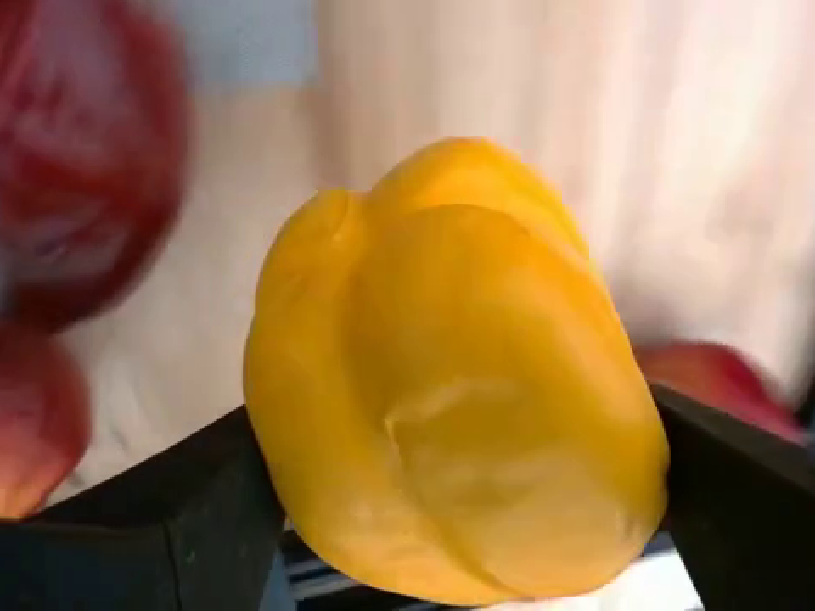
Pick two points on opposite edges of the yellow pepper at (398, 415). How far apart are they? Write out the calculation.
Actual span ≈ 5.8 cm
Edges: (269, 470), (620, 321)
Span in pixels = √((620 − 269)² + (470 − 321)²) = 381 px
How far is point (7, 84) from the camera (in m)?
0.111
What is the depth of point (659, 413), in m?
0.093
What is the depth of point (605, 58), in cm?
20.6
